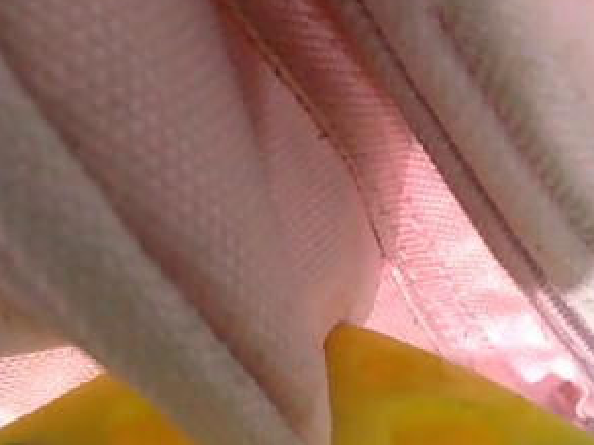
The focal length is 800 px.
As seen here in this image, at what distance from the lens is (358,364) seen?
0.081 meters

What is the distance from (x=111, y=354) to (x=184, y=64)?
2.1 cm

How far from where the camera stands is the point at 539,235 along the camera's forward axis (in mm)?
78

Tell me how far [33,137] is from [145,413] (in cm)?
3.1

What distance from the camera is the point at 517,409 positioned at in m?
0.073

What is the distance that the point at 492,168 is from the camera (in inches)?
2.87

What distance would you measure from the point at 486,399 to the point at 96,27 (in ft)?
0.157

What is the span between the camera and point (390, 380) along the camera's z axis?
79 millimetres

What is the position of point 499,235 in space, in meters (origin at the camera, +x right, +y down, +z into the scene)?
(0.020, 0.001, 0.079)

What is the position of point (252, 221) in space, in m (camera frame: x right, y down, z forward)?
(-0.004, 0.000, 0.063)

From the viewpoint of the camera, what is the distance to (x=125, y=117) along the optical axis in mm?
54

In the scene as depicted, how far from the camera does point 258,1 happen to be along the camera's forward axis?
69mm

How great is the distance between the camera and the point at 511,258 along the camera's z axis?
8.1cm

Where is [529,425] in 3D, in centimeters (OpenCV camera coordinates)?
(2.0, 1.7, 7.1)

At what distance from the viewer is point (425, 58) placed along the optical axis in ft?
0.216
